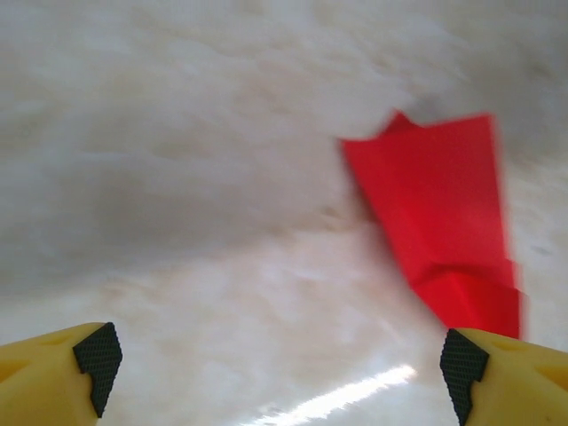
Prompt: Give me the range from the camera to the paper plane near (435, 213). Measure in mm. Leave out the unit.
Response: 228

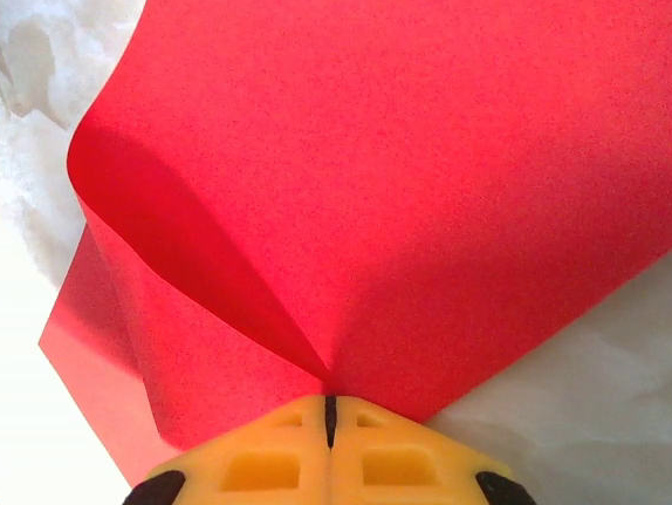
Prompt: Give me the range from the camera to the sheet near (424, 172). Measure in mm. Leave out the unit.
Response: 69

